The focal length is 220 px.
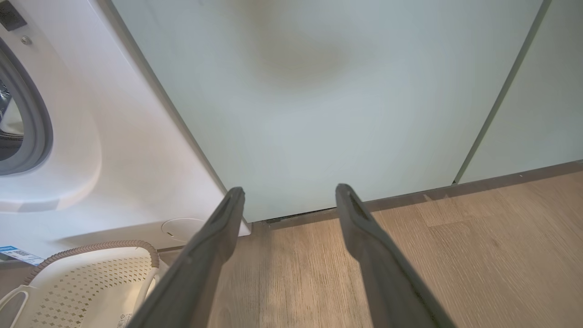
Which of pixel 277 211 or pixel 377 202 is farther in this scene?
pixel 377 202

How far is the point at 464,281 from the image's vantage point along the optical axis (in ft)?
1.320

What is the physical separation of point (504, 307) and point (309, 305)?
1.121ft

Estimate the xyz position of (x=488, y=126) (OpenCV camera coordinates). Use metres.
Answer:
(0.304, -0.060, 0.332)

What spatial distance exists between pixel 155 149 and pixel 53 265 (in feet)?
1.229

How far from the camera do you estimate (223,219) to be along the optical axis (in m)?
0.084

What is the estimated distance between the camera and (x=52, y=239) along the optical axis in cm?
44.4

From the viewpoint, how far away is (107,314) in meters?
0.457

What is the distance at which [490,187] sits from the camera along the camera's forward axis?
1.723ft

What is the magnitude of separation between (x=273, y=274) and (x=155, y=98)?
1.288 ft

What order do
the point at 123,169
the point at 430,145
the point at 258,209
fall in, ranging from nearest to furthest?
the point at 123,169 < the point at 430,145 < the point at 258,209

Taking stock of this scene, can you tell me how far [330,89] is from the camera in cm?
26.0

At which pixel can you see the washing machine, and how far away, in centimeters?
(114, 136), 27.2 centimeters

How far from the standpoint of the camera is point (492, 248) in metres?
0.433

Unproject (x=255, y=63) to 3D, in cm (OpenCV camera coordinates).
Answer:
(-3.8, -10.5, 22.8)

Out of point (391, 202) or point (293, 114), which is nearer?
point (293, 114)

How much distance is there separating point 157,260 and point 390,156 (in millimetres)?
423

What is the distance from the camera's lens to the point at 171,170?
0.326 m
